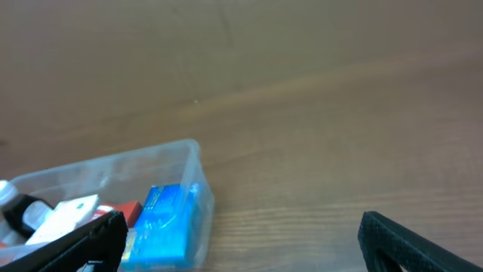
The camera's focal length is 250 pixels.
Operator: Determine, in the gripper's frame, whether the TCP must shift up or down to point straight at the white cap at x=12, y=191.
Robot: down
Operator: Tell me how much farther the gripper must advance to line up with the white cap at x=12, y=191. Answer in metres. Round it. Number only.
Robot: 0.20
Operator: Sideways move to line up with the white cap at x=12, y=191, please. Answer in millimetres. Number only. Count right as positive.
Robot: -321
